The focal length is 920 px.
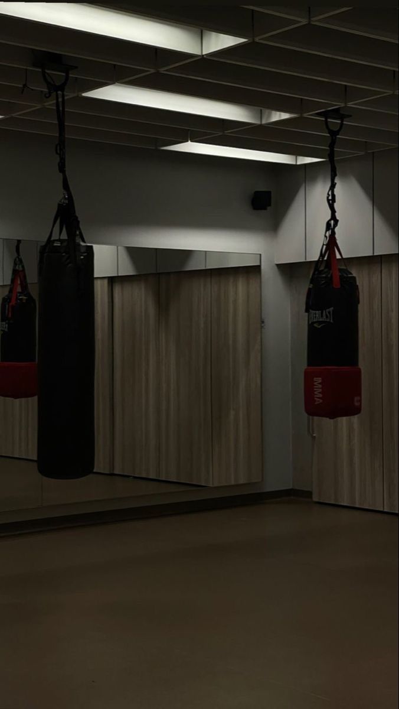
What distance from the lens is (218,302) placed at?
27.2ft

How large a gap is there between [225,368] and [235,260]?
100 cm

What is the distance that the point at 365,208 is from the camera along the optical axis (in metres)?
8.00

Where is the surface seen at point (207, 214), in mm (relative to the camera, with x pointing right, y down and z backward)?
(72, -1269, -8344)

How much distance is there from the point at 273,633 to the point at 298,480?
424 cm

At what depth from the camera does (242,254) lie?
8508mm

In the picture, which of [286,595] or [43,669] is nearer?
[43,669]

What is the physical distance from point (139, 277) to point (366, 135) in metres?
2.20

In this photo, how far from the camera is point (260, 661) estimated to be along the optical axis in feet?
13.9

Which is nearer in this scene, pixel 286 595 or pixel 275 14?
pixel 275 14

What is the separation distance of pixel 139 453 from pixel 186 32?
3789 millimetres

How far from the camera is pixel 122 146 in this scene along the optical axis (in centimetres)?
780

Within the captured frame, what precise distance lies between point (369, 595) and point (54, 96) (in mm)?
3649

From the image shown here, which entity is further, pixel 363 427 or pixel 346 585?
pixel 363 427

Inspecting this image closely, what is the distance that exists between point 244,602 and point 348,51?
315 centimetres

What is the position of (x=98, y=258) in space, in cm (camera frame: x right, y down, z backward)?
(-82, -79, -752)

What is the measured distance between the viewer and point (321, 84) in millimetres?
5930

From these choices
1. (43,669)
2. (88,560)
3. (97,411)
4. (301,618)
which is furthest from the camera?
(97,411)

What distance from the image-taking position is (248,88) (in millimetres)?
5957

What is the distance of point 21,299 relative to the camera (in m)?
6.24

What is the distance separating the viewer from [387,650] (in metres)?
4.25

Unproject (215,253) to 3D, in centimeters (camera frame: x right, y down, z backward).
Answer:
(15, -91, -830)

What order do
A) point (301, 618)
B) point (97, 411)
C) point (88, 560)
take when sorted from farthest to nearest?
point (97, 411) → point (88, 560) → point (301, 618)
